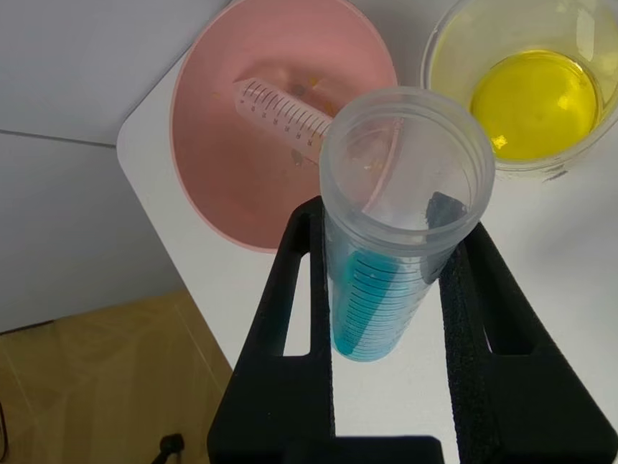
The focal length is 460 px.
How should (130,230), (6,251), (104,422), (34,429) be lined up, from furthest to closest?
(34,429) → (104,422) → (130,230) → (6,251)

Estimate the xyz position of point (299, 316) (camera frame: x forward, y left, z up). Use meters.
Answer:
(0.356, 0.006, -0.064)

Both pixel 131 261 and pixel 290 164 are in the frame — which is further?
pixel 131 261

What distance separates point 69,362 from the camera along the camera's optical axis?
1660 millimetres

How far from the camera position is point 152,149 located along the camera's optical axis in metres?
0.41

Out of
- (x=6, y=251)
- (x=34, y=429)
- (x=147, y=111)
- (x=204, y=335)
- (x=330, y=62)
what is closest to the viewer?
(x=330, y=62)

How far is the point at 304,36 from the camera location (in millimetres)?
293

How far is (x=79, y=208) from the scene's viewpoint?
1.673ft

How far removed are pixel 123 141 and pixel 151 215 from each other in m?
0.07

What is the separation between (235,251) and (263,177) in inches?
2.96

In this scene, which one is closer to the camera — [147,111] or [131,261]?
[147,111]

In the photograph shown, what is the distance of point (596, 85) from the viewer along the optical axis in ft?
0.81

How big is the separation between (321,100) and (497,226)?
0.475ft

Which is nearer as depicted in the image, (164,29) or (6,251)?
(164,29)

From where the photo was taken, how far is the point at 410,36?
11.75 inches

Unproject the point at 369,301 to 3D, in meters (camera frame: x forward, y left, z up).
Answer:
(0.125, -0.017, -0.019)

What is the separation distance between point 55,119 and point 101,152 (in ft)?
0.23

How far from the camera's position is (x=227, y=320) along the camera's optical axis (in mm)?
386

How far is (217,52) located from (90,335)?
1538 millimetres

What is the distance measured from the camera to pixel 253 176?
33.0cm

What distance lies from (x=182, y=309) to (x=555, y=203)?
4.123ft

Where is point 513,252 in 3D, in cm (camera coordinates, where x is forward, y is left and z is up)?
(27.8, -12.7, -1.3)

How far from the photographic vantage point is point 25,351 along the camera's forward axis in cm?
178.2
